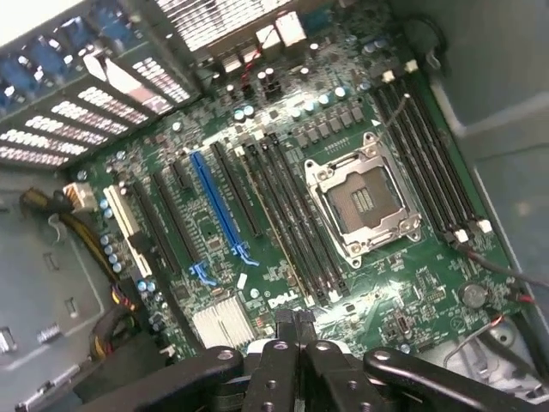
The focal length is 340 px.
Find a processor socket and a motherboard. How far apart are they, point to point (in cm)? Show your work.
Processor socket: pixel (358, 192), depth: about 29.2 cm
Motherboard: pixel (310, 186), depth: about 29.5 cm
Offset across the image: about 4.2 cm
Depth offset = 29.5 - 29.2 = 0.3 cm
Straight-line distance = sqrt(offset across the image^2 + depth offset^2) = sqrt(4.2^2 + 0.3^2) = 4.2 cm
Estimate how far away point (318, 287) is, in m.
0.29
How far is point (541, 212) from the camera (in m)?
0.23
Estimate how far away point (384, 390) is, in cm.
9.5
